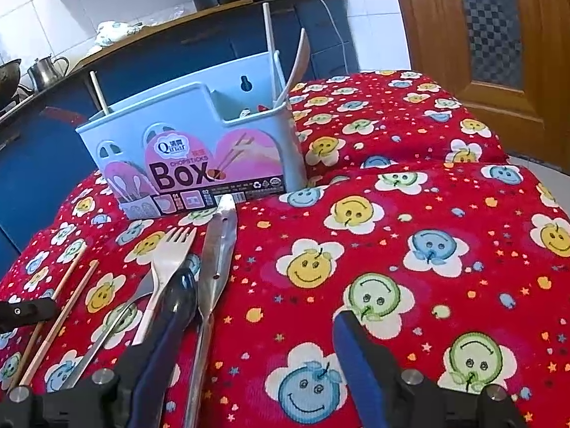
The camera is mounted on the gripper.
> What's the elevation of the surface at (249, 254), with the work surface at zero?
Approximately 0.0 cm.
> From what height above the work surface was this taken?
Approximately 12.7 cm.
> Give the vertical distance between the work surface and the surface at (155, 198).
Approximately 1.7 cm.
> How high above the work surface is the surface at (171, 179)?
Approximately 3.2 cm.
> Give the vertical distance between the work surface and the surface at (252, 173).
Approximately 1.9 cm.
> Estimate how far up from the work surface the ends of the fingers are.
Approximately 2.1 cm.
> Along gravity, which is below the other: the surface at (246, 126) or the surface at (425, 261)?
The surface at (425, 261).
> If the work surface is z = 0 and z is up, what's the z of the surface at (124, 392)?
Approximately 6.4 cm.
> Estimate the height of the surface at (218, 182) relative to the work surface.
Approximately 1.7 cm.
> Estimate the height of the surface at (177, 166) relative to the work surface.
Approximately 4.1 cm.
